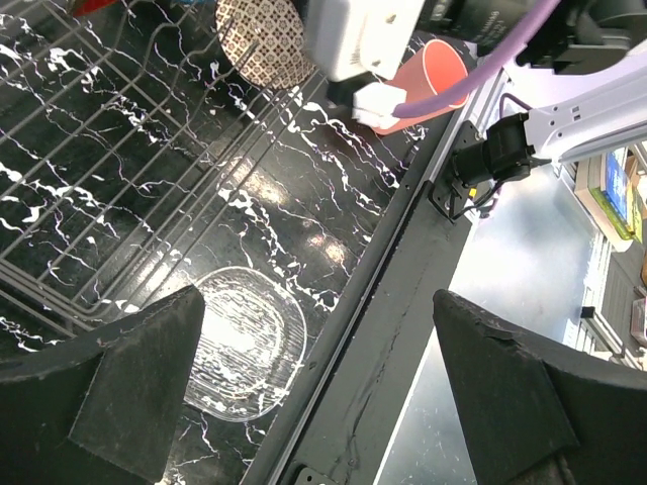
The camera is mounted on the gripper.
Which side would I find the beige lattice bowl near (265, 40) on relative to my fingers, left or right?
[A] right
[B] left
[B]
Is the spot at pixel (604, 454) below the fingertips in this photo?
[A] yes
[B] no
[A]
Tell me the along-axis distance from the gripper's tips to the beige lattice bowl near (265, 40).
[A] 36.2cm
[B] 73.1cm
[A]
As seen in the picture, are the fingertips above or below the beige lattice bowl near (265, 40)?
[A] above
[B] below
[B]
